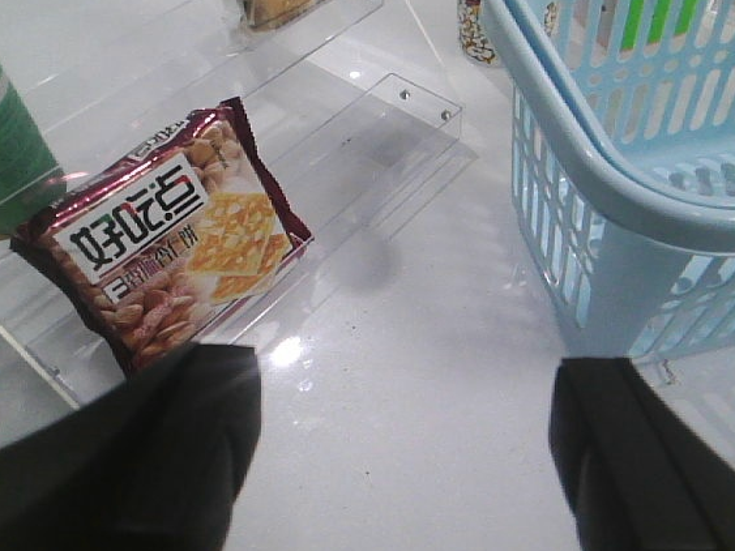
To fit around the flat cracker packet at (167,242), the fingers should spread 136 millimetres.
